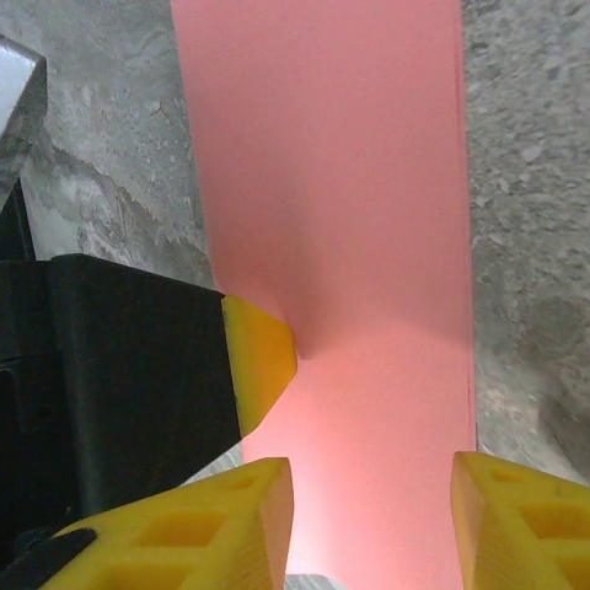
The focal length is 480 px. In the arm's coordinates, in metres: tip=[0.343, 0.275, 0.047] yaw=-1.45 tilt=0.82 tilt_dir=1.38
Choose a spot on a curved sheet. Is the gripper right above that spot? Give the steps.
Curved sheet: at (326, 117)
Going straight down, the gripper lands at: (462, 424)
Gap right in the picture ≈ -0.042 m
Gap up in the picture ≈ 0.073 m
Picture right, in the arm's axes = (cos(yaw), sin(yaw)) = (cos(-1.45), sin(-1.45)) = (0.121, -0.993)
Picture up, in the arm's axes = (-sin(yaw), cos(yaw)) = (0.993, 0.121)
Move = gap right · picture right + gap up · picture up = -0.042 · (0.121, -0.993) + 0.073 · (0.993, 0.121) = (0.067, 0.051) m
Target = tip + move = (0.343, 0.275) + (0.067, 0.051) = (0.410, 0.326) m
Distance to move = √(0.067² + 0.051²) = 0.084 m
Lined up (within 0.02 m)? 0.084 ≥ 0.02, so no
